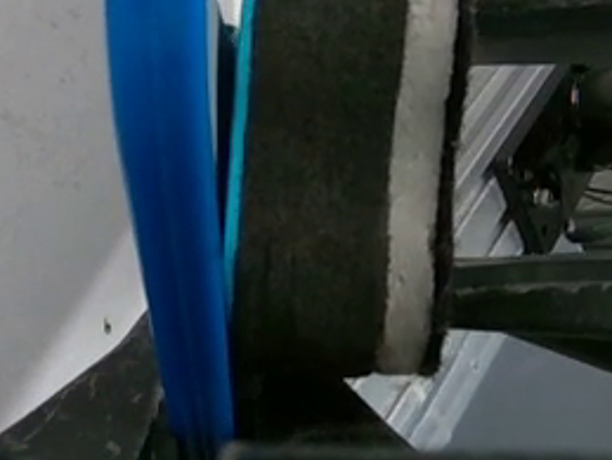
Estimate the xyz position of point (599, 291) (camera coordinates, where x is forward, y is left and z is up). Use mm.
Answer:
(95, -29, -6)

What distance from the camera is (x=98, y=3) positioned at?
31.2 cm

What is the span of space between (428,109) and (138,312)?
258mm

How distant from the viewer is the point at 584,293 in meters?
0.095

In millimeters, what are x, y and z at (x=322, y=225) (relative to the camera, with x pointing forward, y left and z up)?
(78, -1, 0)

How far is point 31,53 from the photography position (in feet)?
0.958

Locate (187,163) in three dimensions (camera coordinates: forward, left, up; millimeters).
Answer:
(62, 8, 4)

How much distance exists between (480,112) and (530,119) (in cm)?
4.3

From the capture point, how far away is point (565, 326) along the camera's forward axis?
3.75 inches

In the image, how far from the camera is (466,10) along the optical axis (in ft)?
0.263

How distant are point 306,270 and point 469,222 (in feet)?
1.372

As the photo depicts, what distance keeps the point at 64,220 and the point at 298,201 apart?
236 millimetres

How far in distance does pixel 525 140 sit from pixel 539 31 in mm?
439

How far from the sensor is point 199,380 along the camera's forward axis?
8.1 centimetres

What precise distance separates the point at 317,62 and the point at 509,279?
0.034 m

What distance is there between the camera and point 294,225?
7.8cm

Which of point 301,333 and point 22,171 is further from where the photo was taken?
point 22,171

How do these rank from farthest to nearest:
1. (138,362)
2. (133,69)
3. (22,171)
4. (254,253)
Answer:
(22,171) > (138,362) > (254,253) > (133,69)

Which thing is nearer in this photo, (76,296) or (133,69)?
(133,69)

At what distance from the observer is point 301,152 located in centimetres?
7.7

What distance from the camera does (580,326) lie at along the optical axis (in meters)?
0.095

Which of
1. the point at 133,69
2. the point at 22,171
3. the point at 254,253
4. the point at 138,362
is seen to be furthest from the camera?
the point at 22,171
